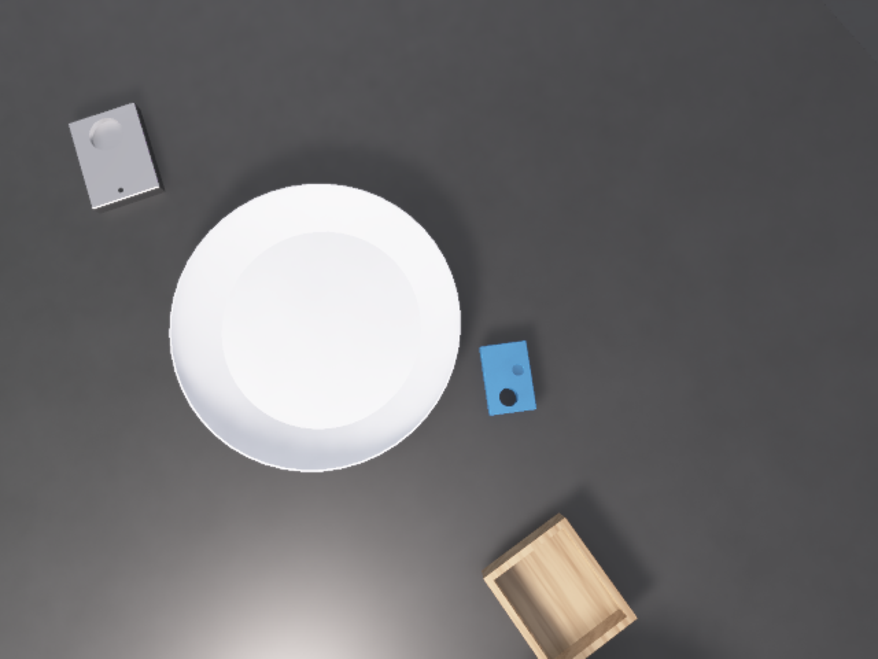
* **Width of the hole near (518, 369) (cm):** 1.1
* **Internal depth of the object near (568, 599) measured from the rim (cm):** 2.4
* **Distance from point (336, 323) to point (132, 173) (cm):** 23.8
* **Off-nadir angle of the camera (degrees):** 8
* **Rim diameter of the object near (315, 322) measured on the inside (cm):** 25.0
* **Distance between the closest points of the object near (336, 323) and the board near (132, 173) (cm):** 7.8
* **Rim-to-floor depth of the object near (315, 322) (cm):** 2.9
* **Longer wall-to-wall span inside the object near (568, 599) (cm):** 8.6
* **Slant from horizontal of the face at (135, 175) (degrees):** 0
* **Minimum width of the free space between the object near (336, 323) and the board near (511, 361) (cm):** 2.5
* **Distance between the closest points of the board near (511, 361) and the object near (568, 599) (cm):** 9.2
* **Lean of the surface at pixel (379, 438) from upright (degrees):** 49
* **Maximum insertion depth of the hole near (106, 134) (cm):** 0.6
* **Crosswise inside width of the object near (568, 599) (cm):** 7.2
